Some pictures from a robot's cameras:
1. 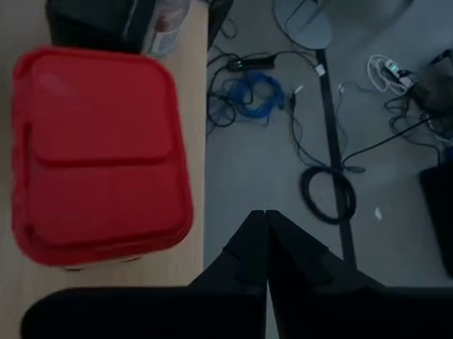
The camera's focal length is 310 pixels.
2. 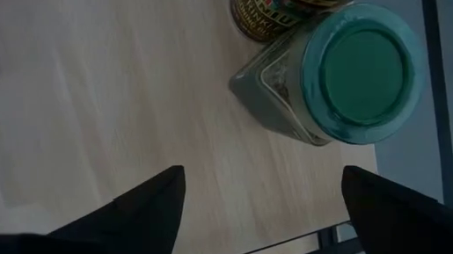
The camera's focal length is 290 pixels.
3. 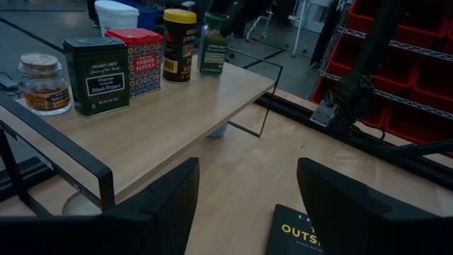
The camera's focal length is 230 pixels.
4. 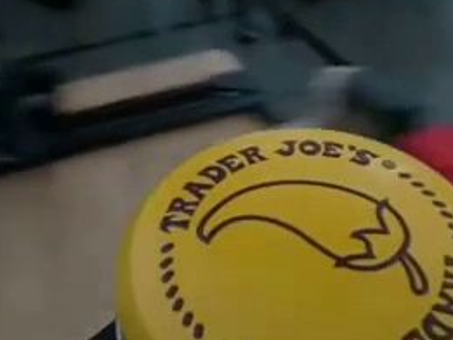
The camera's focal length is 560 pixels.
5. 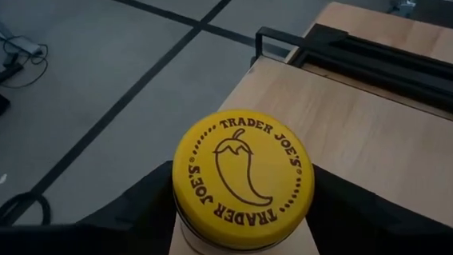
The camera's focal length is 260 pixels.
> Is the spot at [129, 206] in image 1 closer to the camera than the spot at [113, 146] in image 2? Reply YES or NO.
YES
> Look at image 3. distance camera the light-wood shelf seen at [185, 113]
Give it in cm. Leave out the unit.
32.0
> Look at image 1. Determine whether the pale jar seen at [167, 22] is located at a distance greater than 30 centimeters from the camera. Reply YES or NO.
NO
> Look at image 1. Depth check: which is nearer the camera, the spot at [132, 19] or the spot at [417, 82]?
spot at [132, 19]
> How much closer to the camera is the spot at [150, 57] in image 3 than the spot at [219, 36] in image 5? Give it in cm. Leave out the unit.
138.3
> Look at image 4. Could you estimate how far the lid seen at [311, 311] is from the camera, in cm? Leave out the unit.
6.2
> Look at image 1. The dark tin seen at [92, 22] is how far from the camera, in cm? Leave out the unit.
10.3
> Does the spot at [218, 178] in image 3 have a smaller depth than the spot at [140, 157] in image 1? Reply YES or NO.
NO
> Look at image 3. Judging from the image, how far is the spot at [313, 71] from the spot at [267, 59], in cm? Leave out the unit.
76.9
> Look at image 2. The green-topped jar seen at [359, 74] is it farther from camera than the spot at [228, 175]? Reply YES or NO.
NO
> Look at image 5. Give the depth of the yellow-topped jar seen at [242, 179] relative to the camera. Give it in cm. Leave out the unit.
7.8
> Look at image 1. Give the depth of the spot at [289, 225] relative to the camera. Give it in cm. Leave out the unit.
9.0
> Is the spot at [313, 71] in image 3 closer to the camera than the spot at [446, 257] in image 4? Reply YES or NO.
NO
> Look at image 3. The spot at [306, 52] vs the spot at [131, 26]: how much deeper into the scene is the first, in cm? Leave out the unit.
213.8
